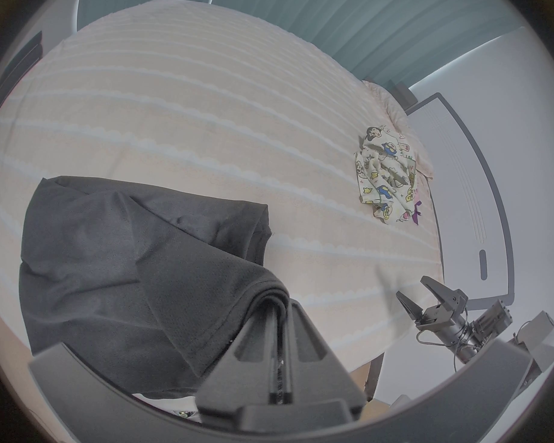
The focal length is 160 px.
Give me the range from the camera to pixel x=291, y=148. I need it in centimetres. About 25.1 centimetres from the camera.
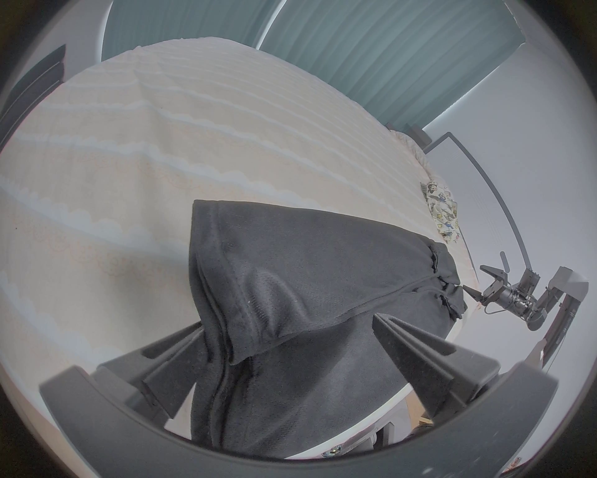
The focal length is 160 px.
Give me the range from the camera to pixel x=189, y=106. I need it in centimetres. About 14.5 centimetres from the camera.
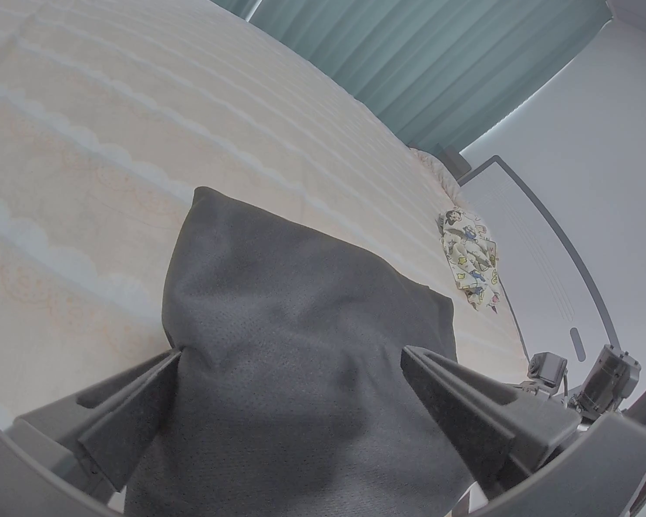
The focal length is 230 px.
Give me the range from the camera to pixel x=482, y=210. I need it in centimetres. About 126.4 centimetres from the camera.
